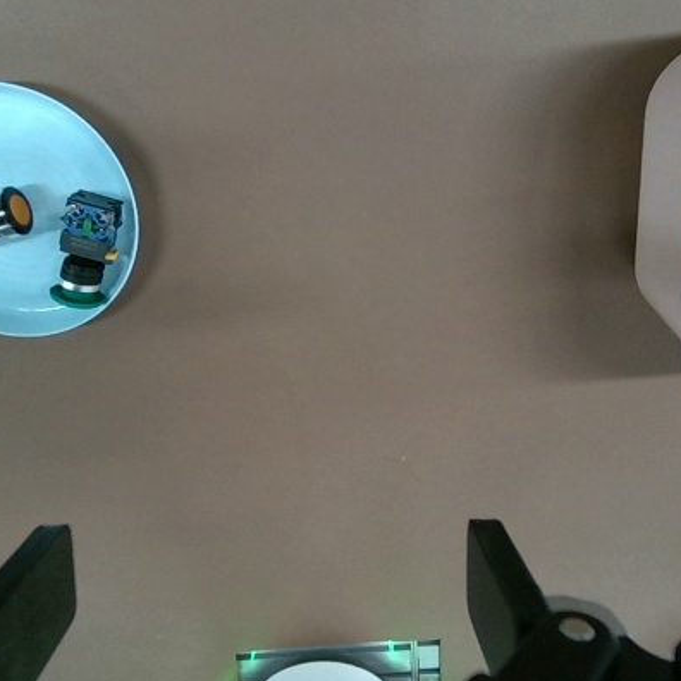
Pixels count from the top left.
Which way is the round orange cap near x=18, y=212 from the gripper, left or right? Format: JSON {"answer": "left"}
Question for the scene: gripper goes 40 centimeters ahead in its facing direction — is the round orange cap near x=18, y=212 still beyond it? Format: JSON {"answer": false}
